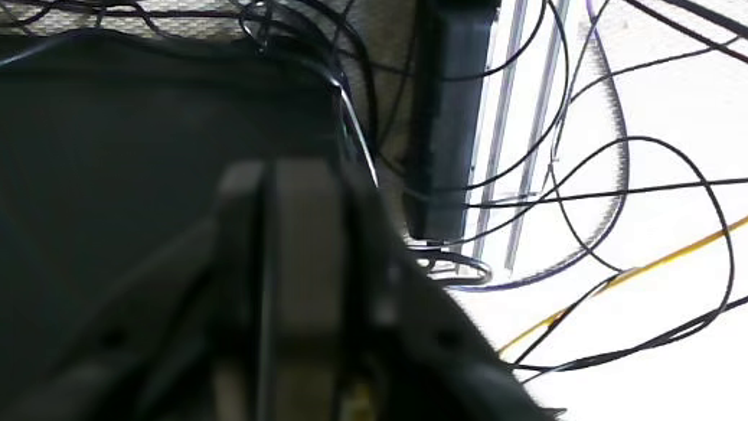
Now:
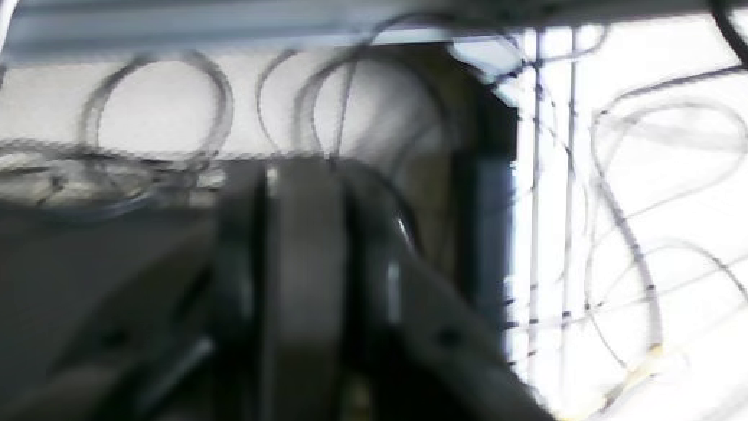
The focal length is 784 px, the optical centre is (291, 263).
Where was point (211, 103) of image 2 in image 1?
out of view
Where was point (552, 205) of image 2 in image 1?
[529, 77]
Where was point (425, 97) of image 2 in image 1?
out of view
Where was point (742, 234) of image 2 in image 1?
[742, 118]
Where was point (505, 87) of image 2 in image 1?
out of view
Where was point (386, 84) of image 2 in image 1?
out of view
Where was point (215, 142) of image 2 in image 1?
out of view
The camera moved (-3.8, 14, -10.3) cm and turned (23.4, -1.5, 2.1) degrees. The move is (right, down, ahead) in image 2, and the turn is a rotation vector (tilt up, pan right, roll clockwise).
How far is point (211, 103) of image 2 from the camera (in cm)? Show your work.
In image 1: out of view, so can't triangulate
Estimated depth ≈ 70.8 cm
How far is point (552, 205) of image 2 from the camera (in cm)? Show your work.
In image 1: (529, 77)
Lens distortion: small
Corrected for the turn = (529, 77) rotated by (-23.4, 1.5, -2.1) degrees = (547, 393)
Disparity in y = 393 - 205 = 188 px
Pixels from centre = 393 - 263 = 130 px
Depth = (focal length × move down - pixels from centre × move ahead) / disparity = (784 × 14 - 130 × (-10.3)) / 188 = (10976 - (-1339)) / 188 = 12315 / 188 = 65.5 cm
